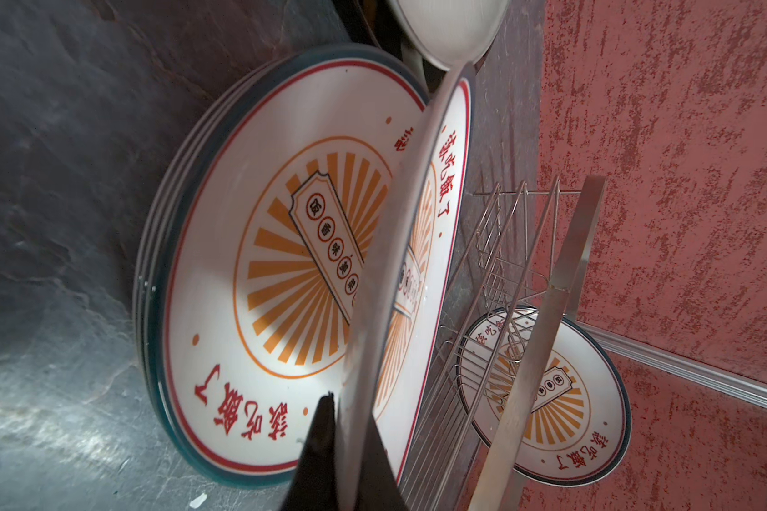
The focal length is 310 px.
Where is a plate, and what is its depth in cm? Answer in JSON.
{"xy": [301, 155], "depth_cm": 12.9}
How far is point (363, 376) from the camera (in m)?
0.068
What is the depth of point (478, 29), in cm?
21.8
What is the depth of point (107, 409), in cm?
11.7
